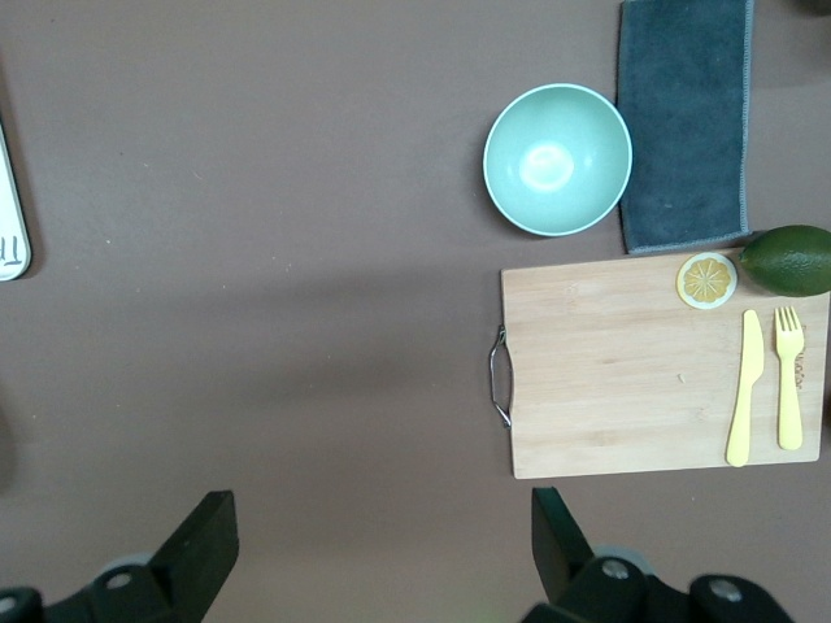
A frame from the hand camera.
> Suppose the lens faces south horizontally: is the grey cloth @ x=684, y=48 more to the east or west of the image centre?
West
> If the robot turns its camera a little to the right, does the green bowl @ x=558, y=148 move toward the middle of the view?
Yes
